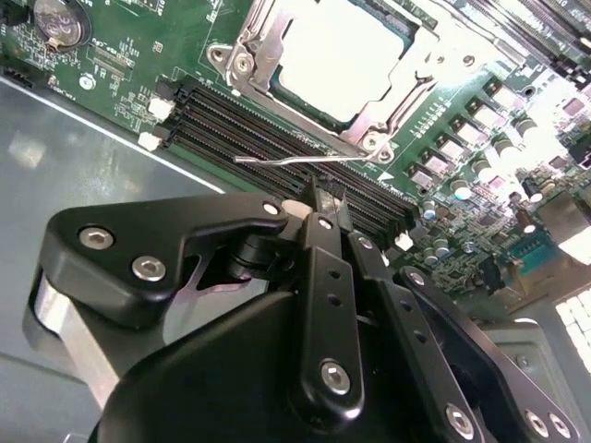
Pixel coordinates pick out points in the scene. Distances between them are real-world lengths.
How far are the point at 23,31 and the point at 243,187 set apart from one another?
0.414 ft

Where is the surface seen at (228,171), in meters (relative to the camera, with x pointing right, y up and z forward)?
(-0.036, 0.026, 0.203)

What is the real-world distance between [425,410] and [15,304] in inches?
5.13

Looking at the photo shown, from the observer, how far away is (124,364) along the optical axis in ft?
0.21

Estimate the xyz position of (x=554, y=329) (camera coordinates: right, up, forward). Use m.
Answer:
(0.135, -0.058, 0.188)

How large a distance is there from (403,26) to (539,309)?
0.544 ft

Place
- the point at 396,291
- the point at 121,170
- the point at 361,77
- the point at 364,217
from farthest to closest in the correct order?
the point at 364,217 → the point at 121,170 → the point at 361,77 → the point at 396,291

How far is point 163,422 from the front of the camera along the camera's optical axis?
5.2 centimetres

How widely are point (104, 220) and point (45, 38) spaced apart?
139mm

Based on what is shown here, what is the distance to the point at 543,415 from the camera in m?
0.08

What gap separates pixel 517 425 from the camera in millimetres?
79

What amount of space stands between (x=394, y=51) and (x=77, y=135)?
0.15m

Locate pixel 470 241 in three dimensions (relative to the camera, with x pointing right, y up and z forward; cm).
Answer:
(10.6, -1.4, 21.9)

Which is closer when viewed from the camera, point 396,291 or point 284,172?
point 396,291

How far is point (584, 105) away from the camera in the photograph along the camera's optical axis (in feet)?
0.53

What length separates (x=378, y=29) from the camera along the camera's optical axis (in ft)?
0.47

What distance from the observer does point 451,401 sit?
7.0cm

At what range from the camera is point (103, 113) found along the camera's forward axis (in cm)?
19.1

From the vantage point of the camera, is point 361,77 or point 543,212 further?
point 543,212

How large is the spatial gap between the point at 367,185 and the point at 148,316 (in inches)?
5.85

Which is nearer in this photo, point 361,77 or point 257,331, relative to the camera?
point 257,331

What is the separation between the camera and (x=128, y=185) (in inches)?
6.99

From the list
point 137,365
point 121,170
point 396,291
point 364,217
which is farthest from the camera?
point 364,217
